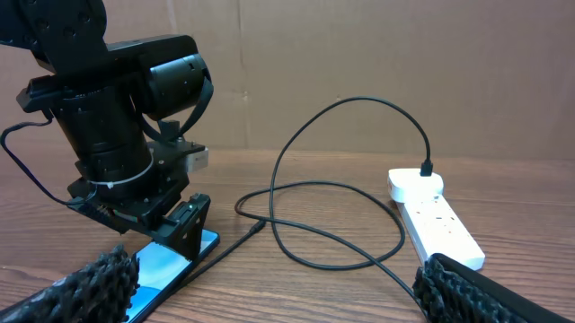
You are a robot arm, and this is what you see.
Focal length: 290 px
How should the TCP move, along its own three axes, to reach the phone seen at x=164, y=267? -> left: 13.4 cm, down: 17.2 cm, forward: 17.1 cm
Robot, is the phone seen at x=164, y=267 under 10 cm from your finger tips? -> no
